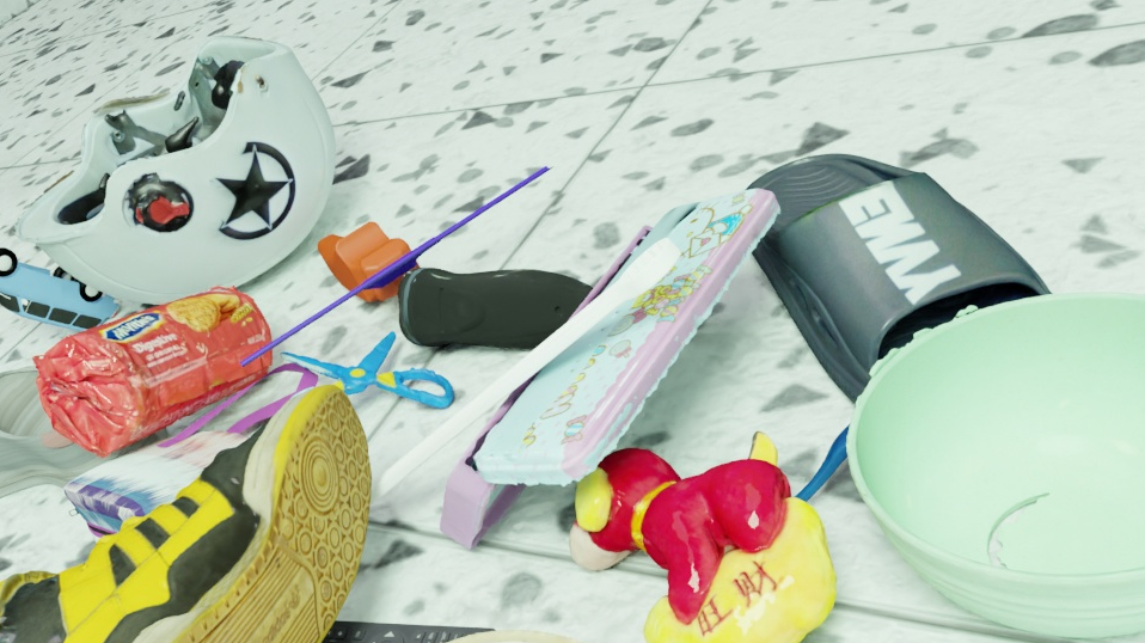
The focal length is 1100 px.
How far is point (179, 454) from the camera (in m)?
0.657
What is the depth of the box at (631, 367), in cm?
56.4
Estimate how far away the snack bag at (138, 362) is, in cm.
73.2
